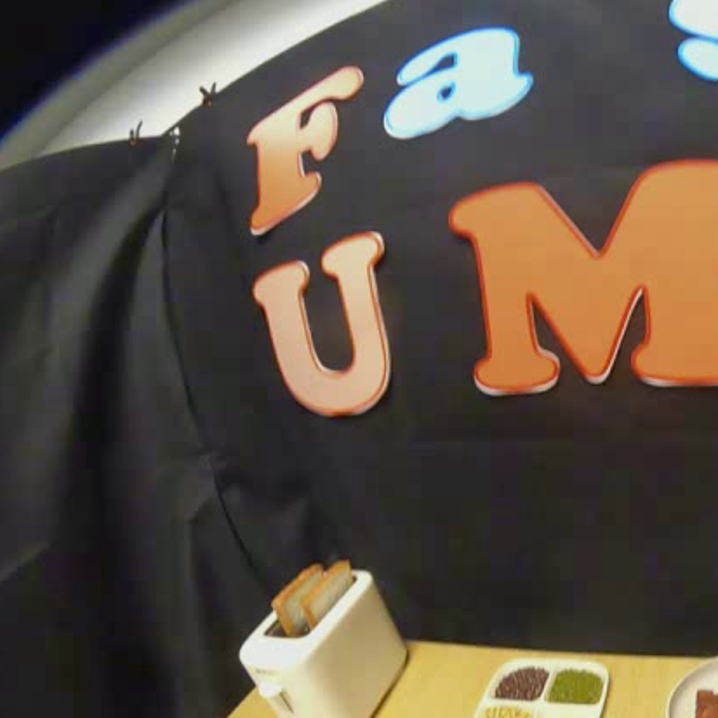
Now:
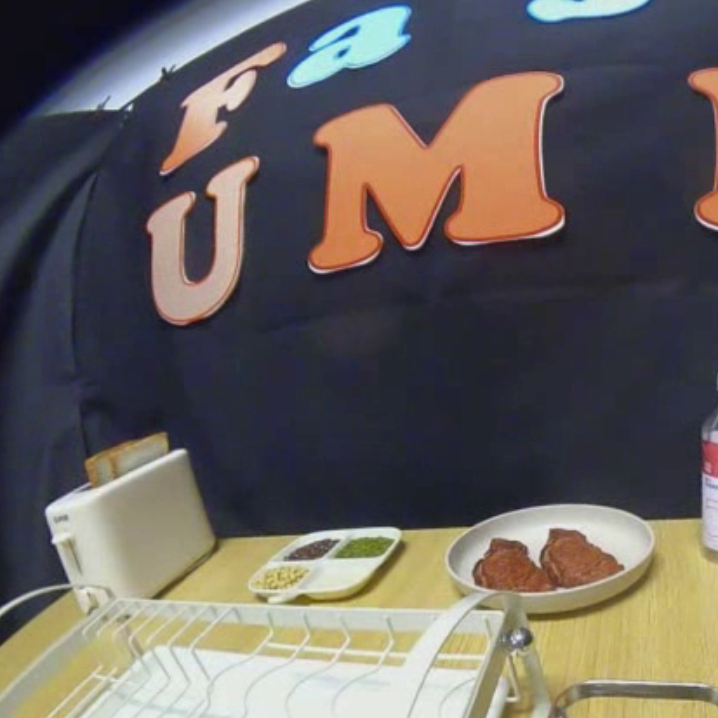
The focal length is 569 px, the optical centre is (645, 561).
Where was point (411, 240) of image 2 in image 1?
[593, 370]
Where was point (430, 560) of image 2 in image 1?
[638, 705]
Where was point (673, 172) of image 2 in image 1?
out of view
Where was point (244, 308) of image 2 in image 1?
[399, 409]
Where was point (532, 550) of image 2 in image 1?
out of view
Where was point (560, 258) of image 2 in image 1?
out of view
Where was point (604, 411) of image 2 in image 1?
out of view
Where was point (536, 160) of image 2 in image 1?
out of view
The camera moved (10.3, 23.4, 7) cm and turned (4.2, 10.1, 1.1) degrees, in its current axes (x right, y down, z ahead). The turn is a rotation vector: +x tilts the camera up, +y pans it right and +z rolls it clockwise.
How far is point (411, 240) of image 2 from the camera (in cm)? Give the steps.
Same point in image 1: (593, 370)
Lens distortion: too large to triangulate
Depth: about 52.8 cm
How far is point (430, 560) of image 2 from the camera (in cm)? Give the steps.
Same point in image 1: (638, 705)
Lens distortion: too large to triangulate
Depth: about 54.5 cm
